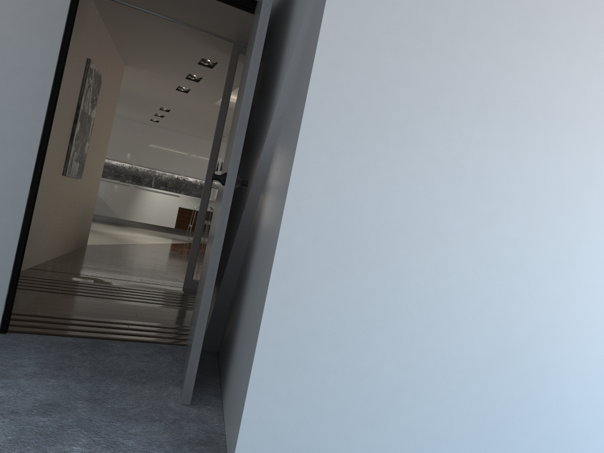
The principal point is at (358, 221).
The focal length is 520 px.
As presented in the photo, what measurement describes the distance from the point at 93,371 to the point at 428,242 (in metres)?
1.65

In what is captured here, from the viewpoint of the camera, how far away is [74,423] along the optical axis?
1.81 metres

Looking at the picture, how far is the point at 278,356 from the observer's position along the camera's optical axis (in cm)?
168

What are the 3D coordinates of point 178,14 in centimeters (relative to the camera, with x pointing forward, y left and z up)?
(473, 165, 189)

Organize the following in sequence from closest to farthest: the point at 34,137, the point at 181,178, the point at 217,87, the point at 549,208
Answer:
the point at 549,208, the point at 34,137, the point at 217,87, the point at 181,178

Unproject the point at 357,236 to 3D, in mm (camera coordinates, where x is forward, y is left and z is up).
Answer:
(1751, 5, -50)

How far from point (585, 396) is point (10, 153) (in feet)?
9.41

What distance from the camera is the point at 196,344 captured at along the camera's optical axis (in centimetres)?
217

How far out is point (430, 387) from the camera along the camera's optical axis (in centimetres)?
186

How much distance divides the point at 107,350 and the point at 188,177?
447 inches

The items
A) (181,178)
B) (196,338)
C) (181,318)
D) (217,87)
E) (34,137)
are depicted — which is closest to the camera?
(196,338)

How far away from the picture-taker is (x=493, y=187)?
191 centimetres

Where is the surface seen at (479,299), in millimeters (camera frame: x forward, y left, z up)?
(1905, -441, -286)

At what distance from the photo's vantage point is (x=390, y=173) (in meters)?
1.78

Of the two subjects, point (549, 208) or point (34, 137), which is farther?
point (34, 137)

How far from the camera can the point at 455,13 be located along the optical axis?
1836 millimetres

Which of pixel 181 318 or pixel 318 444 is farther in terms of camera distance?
pixel 181 318

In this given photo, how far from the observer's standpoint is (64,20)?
2.63 meters

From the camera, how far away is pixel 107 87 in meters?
6.26

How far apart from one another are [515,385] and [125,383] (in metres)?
1.65

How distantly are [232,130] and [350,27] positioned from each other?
1213mm

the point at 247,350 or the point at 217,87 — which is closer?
the point at 247,350

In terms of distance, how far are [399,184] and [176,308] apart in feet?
9.52
